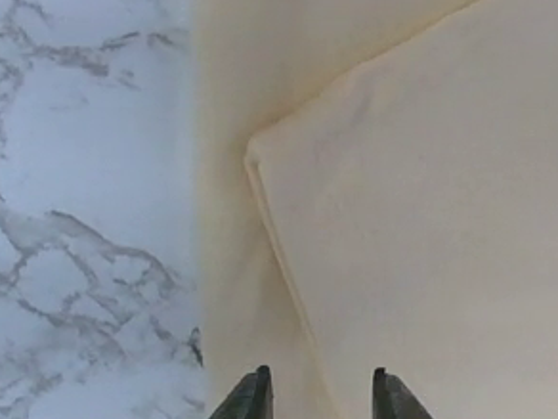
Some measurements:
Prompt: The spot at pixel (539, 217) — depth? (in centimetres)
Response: 19.6 centimetres

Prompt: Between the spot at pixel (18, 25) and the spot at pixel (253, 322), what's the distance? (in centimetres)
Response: 8.7 centimetres

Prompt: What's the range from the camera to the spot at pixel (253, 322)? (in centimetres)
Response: 19.0 centimetres

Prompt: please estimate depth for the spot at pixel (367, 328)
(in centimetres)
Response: 19.8 centimetres

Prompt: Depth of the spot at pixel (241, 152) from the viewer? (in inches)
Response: 6.5 inches

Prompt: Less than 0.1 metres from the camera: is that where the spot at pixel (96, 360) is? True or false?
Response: false

